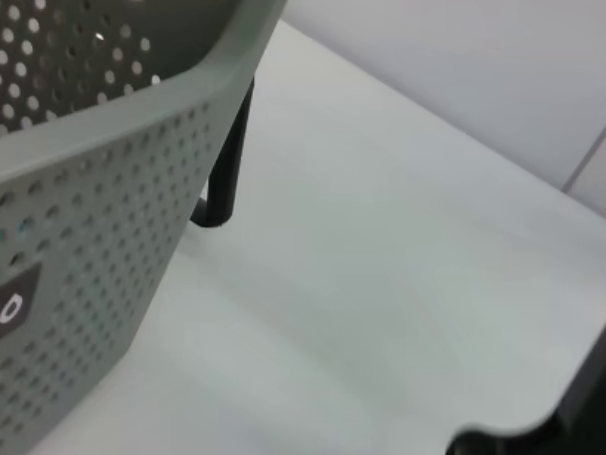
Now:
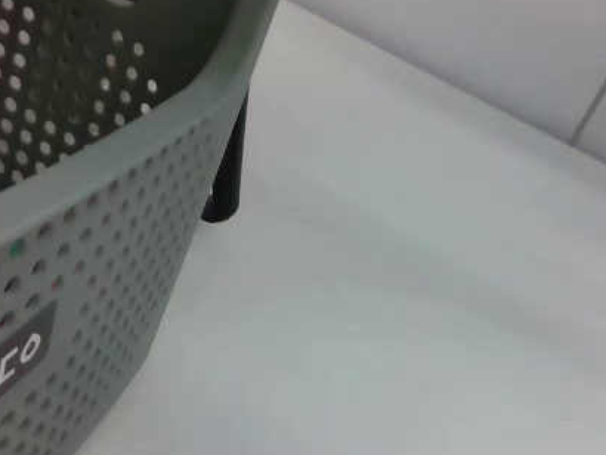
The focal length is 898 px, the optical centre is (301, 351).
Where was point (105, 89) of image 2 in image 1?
[110, 82]
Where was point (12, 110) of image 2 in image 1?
[15, 95]
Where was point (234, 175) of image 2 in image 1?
[229, 183]
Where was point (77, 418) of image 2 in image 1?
[52, 396]
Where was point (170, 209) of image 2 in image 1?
[163, 194]
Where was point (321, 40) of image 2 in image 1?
[327, 69]
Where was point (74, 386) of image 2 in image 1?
[52, 360]
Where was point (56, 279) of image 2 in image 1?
[43, 242]
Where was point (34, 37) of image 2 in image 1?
[44, 26]
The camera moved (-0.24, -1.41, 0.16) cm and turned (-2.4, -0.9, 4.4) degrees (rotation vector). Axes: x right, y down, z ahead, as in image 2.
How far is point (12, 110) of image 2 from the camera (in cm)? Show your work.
Same point in image 1: (15, 95)
Lens distortion: small
With the camera's turn undone = (15, 95) rotated by (2.4, 0.9, -4.4) degrees = (7, 78)
Parallax in y = 78 - 110 = -32 px
Pixels from centre = 78 - 351 = -273 px
Depth = (focal length × move down - pixels from centre × move ahead) / parallax = (898 × (-1.41) - (-273) × 0.16) / (-32) = (-1266.18 - (-43.68)) / (-32) = -1222.5 / (-32) = 38.2 cm
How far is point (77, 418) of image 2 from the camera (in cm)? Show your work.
Same point in image 1: (52, 396)
Lens distortion: small
With the camera's turn undone = (52, 396) rotated by (2.4, 0.9, -4.4) degrees = (70, 377)
Parallax in y = 377 - 418 = -41 px
Pixels from centre = 377 - 351 = 26 px
Depth = (focal length × move down - pixels from centre × move ahead) / parallax = (898 × (-1.41) - 26 × 0.16) / (-41) = (-1266.18 - 4.16) / (-41) = -1270.34 / (-41) = 31.0 cm
